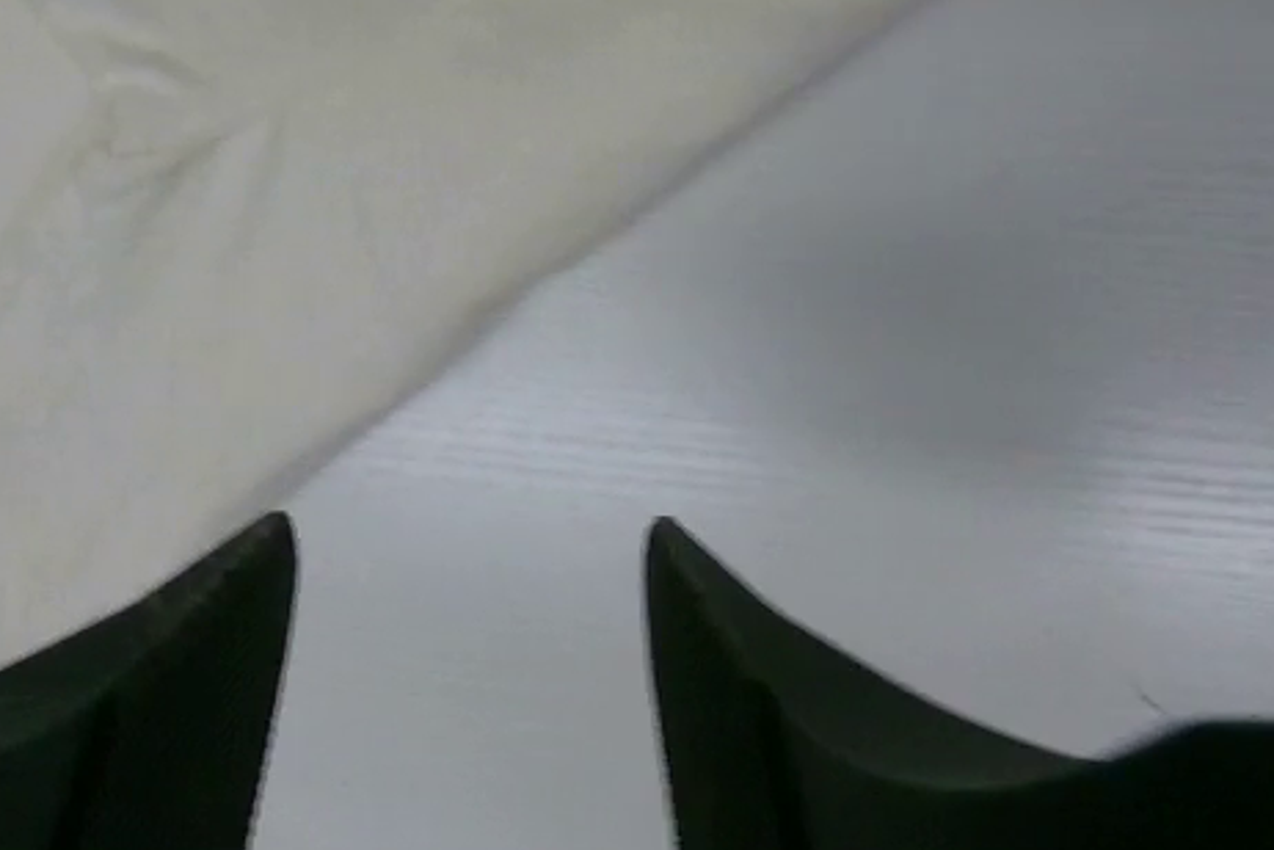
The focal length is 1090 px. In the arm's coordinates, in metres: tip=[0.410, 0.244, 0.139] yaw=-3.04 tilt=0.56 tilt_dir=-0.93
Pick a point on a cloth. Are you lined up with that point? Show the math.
Cloth: pixel (155, 158)
Where the gripper would land: (644, 290)
Error right in the picture ≈ -0.128 m
Error up in the picture ≈ 0.023 m
Picture right, in the arm's axes = (cos(yaw), sin(yaw)) = (cos(-3.04), sin(-3.04)) = (-0.995, -0.101)
Picture up, in the arm's axes = (-sin(yaw), cos(yaw)) = (0.101, -0.995)
Move = error right · picture right + error up · picture up = -0.128 · (-0.995, -0.101) + 0.023 · (0.101, -0.995) = (0.130, -0.010) m
Goal = tip + move = (0.410, 0.244) + (0.130, -0.010) = (0.540, 0.234) m
Distance to move = √(0.130² + (-0.010)²) = 0.130 m
Lined up (within 0.02 m)? 0.130 ≥ 0.02, so no
